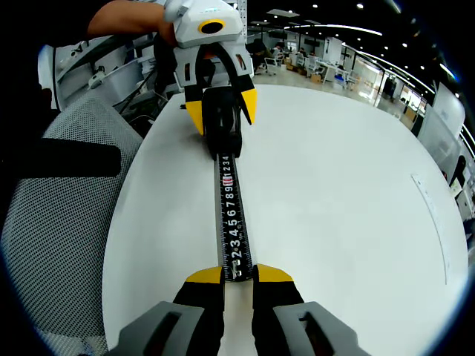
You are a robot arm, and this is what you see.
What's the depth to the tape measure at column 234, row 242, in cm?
12.9 cm

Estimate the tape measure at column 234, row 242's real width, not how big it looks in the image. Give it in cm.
2.2 cm

